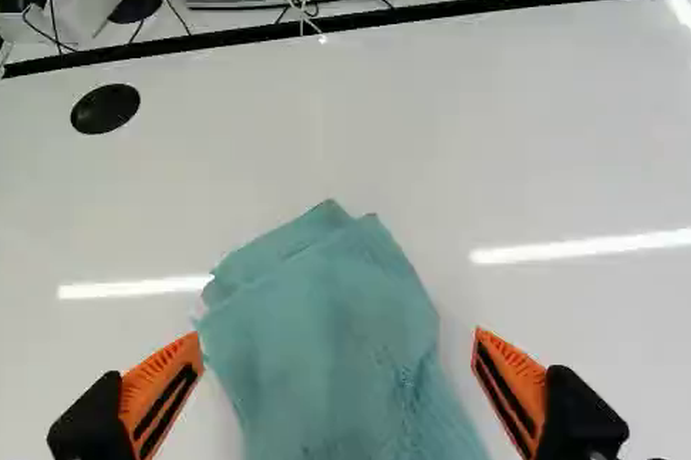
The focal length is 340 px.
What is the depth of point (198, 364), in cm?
18.1
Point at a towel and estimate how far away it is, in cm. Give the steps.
Position in the image: (337, 406)
Opposite edges: (242, 434), (441, 361)
Size in pixels = sqrt((441 - 242)^2 + (434 - 361)^2) = 212 px
Real size ≈ 15.9 cm
Depth = focal length * real size / size in pixels = 340 * 15.9 / 212 = 25.5 cm
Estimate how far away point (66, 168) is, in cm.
38.6
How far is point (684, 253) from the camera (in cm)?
29.9
